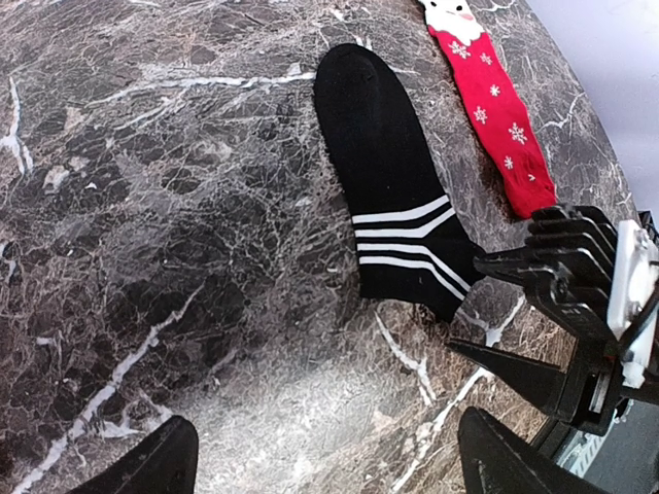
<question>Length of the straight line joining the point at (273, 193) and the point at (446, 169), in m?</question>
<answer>0.128</answer>
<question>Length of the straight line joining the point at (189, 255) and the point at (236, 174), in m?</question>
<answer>0.050</answer>
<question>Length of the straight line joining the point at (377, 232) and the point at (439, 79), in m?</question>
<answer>0.152</answer>
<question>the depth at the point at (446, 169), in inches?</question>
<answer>9.3</answer>
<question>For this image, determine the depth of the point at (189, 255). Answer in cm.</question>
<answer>16.7</answer>
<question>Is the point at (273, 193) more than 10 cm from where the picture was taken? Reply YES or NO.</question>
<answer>YES</answer>
